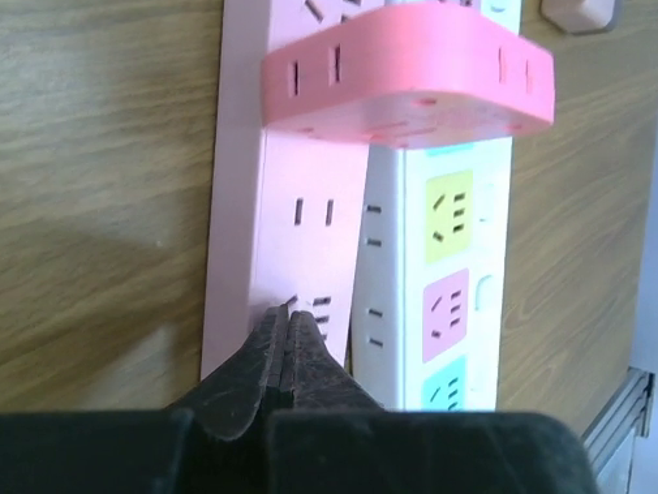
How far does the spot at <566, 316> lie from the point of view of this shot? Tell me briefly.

The distance from the camera to the spot at <566, 316> is 39.5 cm.

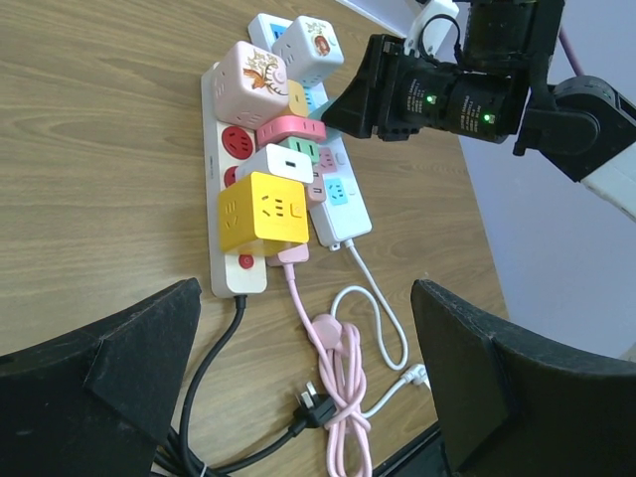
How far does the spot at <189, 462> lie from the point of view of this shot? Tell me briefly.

The distance from the camera to the spot at <189, 462> is 29.6 cm.

